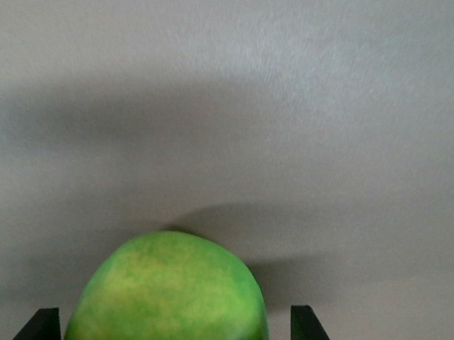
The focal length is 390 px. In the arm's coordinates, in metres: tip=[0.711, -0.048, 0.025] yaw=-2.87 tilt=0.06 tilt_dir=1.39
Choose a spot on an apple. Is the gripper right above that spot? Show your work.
Apple: at (166, 332)
Spot straight below the gripper: (175, 314)
Offset right in the image ~ 0.000 m
Offset up in the image ~ 0.016 m (measured in the arm's xy plane; from this camera angle, the point appears below the landing spot)
Image right, in the arm's axes = (cos(yaw), sin(yaw)) = (cos(-2.87), sin(-2.87)) = (-0.963, -0.268)
Image up, in the arm's axes = (-sin(yaw), cos(yaw)) = (0.268, -0.963)
Move = offset right * image right + offset up * image up = 0.000 * (-0.963, -0.268) + 0.016 * (0.268, -0.963) = (0.004, -0.015) m
New position = tip + move = (0.711, -0.048) + (0.004, -0.015) = (0.715, -0.063) m
Distance to move = sqrt(0.004**2 + (-0.015)**2) = 0.016 m
Lined up (within 0.02 m)? 0.016 < 0.02, so yes
